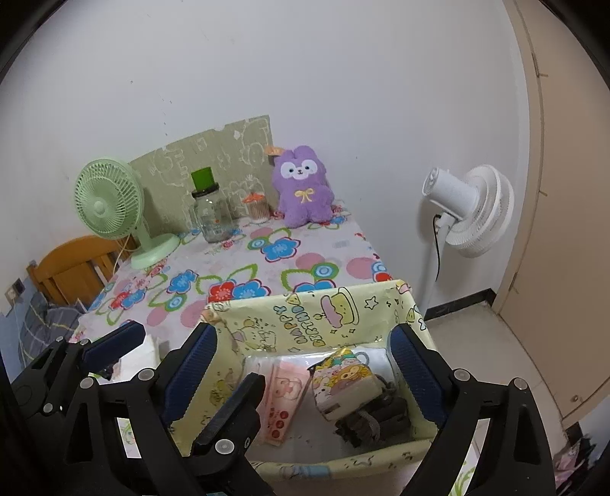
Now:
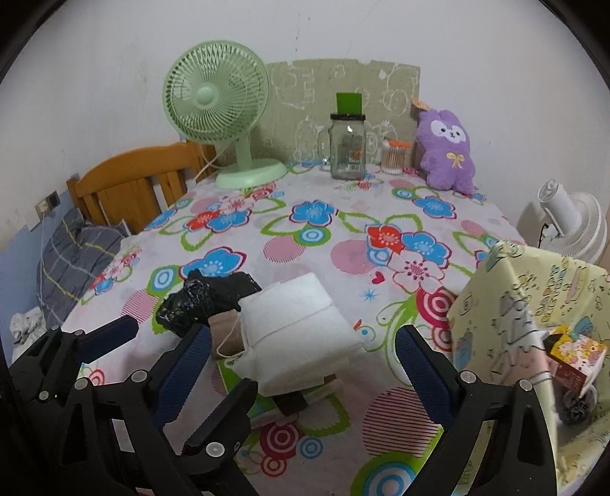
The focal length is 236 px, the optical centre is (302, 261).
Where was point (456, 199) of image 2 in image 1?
[308, 232]
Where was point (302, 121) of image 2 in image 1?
[184, 195]
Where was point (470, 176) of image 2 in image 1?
[324, 204]
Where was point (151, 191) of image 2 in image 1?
[93, 271]
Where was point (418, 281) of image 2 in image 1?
hidden
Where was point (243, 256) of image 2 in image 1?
hidden
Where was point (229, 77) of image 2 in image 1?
[110, 190]
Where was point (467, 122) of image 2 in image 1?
[327, 148]
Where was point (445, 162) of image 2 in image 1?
[294, 201]
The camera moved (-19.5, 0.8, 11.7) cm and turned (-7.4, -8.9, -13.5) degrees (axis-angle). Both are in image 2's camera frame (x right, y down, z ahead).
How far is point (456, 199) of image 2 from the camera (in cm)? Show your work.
Same point in image 1: (308, 232)
Lens distortion: too large to triangulate
Estimated depth ~ 39.1 cm
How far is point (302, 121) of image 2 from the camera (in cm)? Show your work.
Same point in image 1: (184, 195)
Lens distortion: too large to triangulate
Estimated depth ~ 52.6 cm
